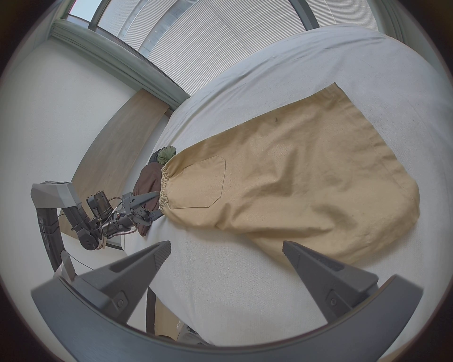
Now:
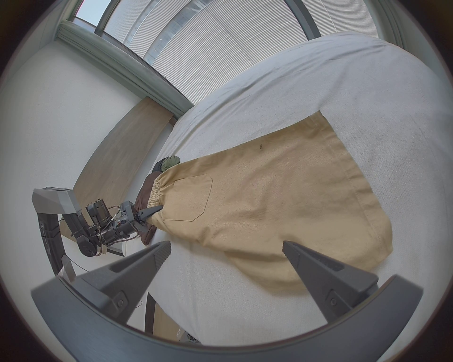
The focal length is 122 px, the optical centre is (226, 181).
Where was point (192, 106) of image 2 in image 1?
[188, 97]
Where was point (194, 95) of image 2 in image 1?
[190, 86]
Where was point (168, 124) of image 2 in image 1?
[163, 116]
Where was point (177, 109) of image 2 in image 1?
[173, 101]
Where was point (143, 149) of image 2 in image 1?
[139, 141]
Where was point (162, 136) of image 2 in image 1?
[158, 128]
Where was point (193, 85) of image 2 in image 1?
[189, 76]
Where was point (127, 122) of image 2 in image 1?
[122, 115]
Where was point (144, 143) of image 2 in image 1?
[140, 135]
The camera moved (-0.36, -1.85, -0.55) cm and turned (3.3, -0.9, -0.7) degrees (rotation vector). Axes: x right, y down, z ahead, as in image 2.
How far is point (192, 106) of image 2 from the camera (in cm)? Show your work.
Same point in image 1: (188, 97)
Lens distortion: too large to triangulate
Depth by eye ≈ 120.2 cm
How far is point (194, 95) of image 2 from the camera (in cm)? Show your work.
Same point in image 1: (190, 86)
Lens distortion: too large to triangulate
Depth by eye ≈ 113.5 cm
